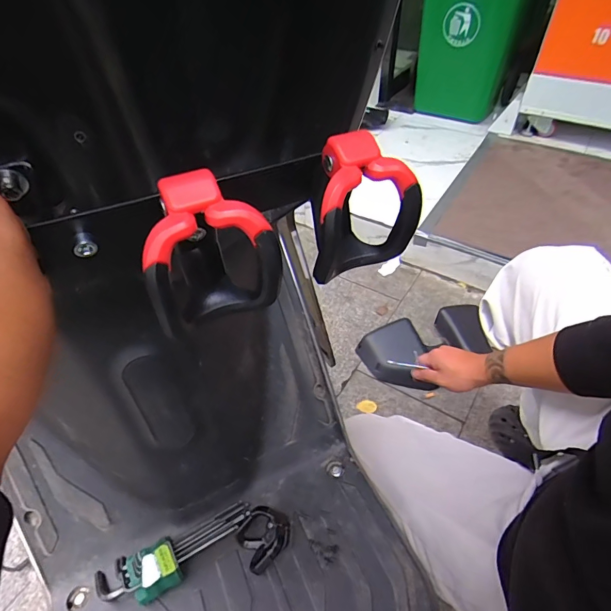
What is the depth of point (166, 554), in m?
0.483
